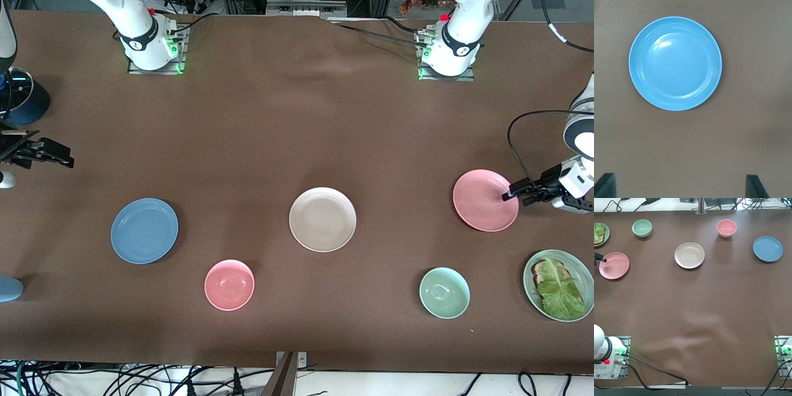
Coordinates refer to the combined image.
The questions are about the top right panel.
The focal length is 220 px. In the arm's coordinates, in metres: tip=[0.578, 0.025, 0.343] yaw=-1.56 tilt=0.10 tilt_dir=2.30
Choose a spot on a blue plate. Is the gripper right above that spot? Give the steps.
Blue plate: at (675, 64)
Where the gripper would land: (702, 100)
Offset right in the picture ≈ -0.057 m
Offset up in the picture ≈ 0.079 m
Picture right, in the arm's axes = (cos(yaw), sin(yaw)) = (cos(-1.56), sin(-1.56)) = (0.011, -1.000)
Picture up, in the arm's axes = (-sin(yaw), cos(yaw)) = (1.000, 0.011)
Move = offset right × picture right + offset up × picture up = -0.057 × (0.011, -1.000) + 0.079 × (1.000, 0.011) = (0.078, 0.058) m
Goal = tip + move = (0.578, 0.025) + (0.078, 0.058) = (0.656, 0.083) m
Distance to move = √(0.078² + 0.058²) = 0.097 m
Lined up (within 0.02 m)? 0.097 ≥ 0.02, so no
